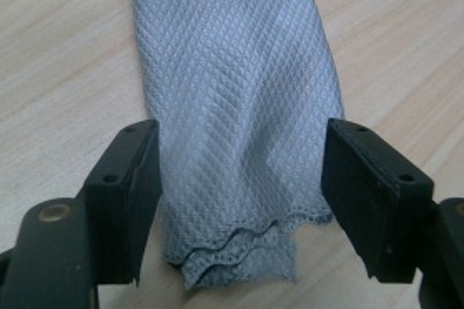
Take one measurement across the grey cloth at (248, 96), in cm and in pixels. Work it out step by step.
Real size: about 7.0 cm
Edge pixels: (149, 109), (337, 85)
Size in the image = sqrt((337 - 149)^2 + (109 - 85)^2) = 190 px
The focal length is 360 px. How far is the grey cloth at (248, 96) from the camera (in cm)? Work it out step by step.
Depth = focal length * real size / size in the image = 360 * 7.0 / 190 = 13.3 cm
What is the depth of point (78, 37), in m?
0.14
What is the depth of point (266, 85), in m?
0.13
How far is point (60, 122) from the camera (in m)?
0.13
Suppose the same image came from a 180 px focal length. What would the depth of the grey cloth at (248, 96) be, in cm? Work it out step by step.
Depth = focal length * real size / size in the image = 180 * 7.0 / 190 = 6.6 cm
